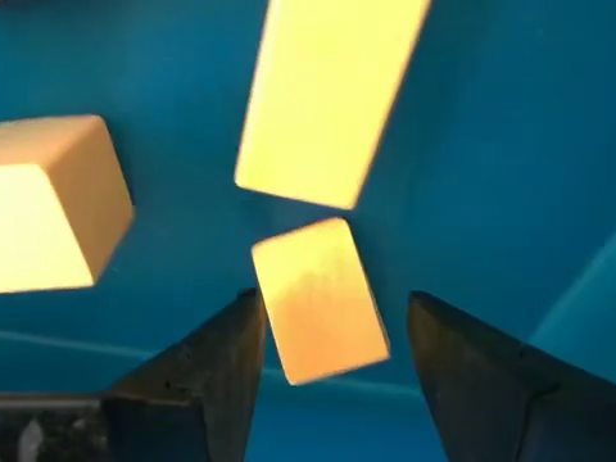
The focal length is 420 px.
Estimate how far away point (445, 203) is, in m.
0.126
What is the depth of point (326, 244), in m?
0.118
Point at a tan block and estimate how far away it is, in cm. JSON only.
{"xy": [18, 200], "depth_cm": 8.6}
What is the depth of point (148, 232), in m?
0.128
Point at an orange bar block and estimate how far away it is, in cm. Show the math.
Location: (338, 42)
Edge pixels: (254, 77), (391, 105)
Size in pixels = √((391 - 254)² + (105 - 77)²) = 140 px
Real size ≈ 2.8 cm
Depth = focal length × real size / size in pixels = 420 × 2.8 / 140 = 8.4 cm
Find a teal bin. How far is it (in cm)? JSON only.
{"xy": [529, 216], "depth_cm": 13.1}
